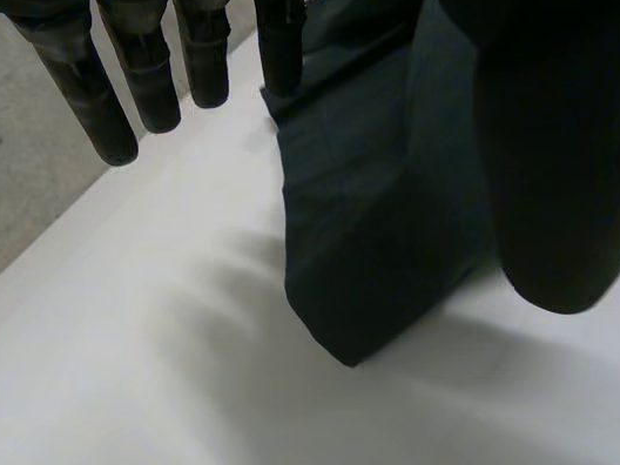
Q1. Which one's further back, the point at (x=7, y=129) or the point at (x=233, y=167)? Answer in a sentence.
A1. Of the point at (x=7, y=129) and the point at (x=233, y=167), the one with the larger depth is the point at (x=7, y=129).

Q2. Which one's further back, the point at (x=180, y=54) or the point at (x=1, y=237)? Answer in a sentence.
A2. Of the point at (x=180, y=54) and the point at (x=1, y=237), the one with the larger depth is the point at (x=180, y=54).

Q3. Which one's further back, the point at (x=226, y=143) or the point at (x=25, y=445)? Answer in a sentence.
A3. Of the point at (x=226, y=143) and the point at (x=25, y=445), the one with the larger depth is the point at (x=226, y=143).

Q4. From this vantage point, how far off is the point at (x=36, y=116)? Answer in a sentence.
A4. Measured from the camera, the point at (x=36, y=116) is 514 mm away.

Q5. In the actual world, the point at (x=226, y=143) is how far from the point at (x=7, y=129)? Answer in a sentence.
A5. The point at (x=226, y=143) and the point at (x=7, y=129) are 295 mm apart.

